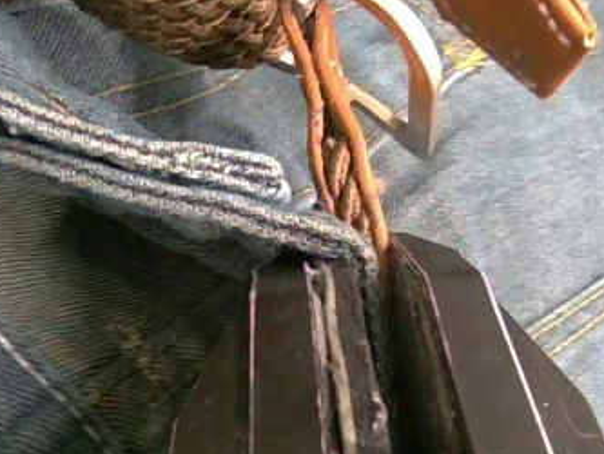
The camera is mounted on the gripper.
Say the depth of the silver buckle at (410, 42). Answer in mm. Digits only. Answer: 109
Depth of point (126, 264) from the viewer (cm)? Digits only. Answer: 11.9
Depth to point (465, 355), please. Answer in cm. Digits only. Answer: 6.7
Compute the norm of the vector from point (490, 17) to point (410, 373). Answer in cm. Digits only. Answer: 5.6
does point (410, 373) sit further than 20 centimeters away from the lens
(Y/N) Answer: N.
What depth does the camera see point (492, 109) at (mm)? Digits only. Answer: 178
